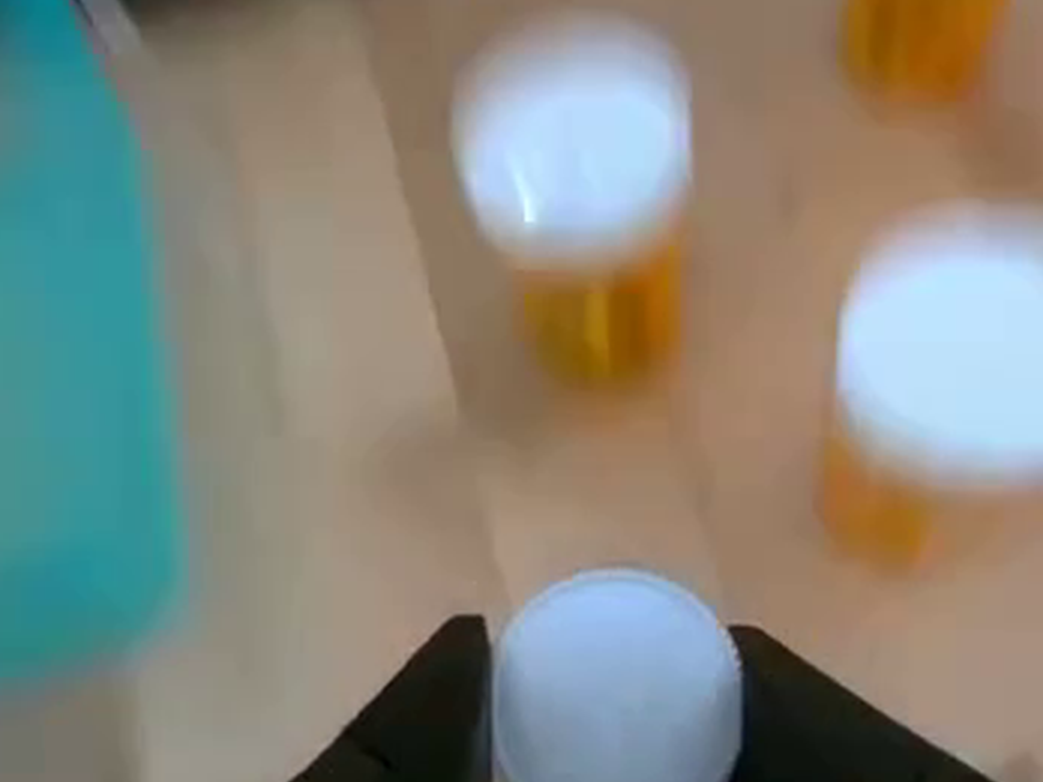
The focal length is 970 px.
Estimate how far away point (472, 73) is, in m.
0.283
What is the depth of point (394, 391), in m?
0.250
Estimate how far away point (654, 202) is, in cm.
18.2
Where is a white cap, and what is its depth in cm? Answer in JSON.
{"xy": [621, 687], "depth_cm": 9.6}
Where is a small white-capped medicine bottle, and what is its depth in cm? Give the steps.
Pixel: (573, 91)
Opposite edges: (469, 199), (687, 199)
Span in the image = 687 − 469 = 218 px
Physical span ≈ 4.3 cm
Depth = focal length × physical span / span in the image = 970 × 4.3 / 218 = 19.1 cm
